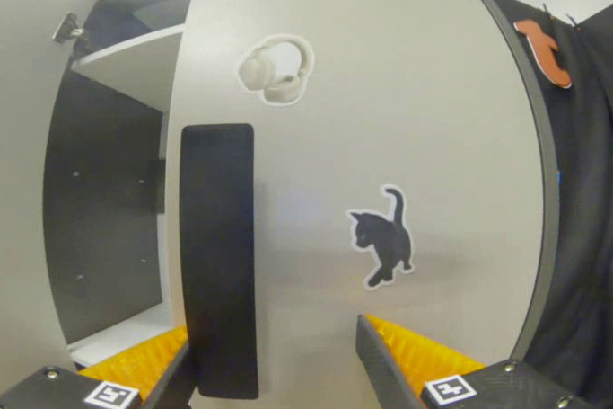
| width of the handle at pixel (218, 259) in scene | 3.2 cm |
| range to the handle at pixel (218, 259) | 11.9 cm |
